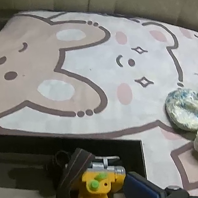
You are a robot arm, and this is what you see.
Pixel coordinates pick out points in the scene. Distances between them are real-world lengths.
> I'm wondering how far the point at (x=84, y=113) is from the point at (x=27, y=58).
0.172 metres.
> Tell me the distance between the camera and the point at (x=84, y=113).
0.365 metres.
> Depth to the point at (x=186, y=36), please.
0.582 metres.
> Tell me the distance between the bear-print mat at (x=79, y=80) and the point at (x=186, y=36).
0.352 metres.
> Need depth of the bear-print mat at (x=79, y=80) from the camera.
0.413 metres.
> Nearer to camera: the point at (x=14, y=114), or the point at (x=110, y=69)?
The point at (x=14, y=114).
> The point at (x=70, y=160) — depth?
0.252 metres.
